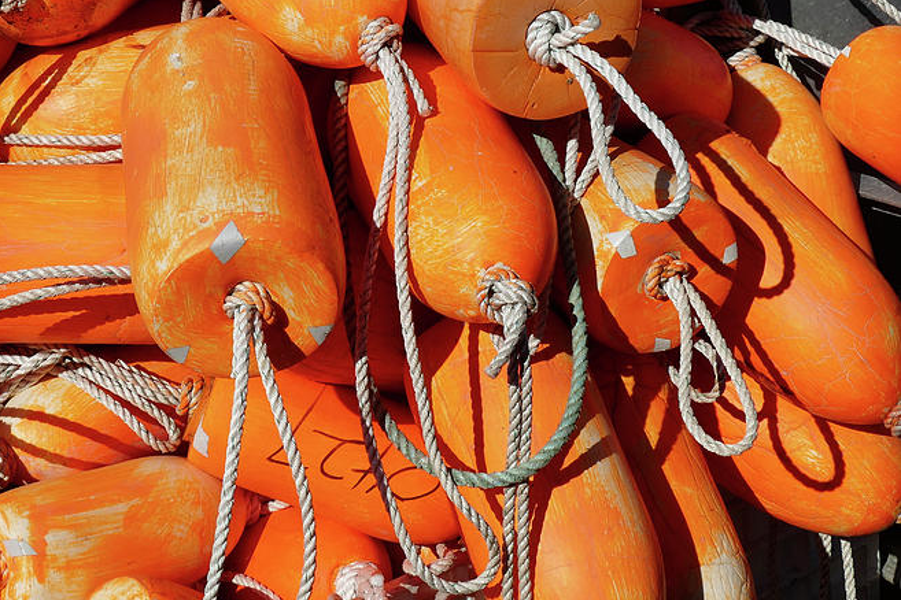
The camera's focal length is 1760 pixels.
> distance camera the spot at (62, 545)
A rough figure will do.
1.4 metres
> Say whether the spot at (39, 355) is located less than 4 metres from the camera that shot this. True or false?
true
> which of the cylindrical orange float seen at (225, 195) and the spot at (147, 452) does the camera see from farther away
the spot at (147, 452)
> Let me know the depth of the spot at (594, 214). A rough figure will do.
1.4 metres
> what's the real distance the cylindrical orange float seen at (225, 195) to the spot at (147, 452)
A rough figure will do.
0.4 metres
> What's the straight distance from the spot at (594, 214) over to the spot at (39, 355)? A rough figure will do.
0.5 metres
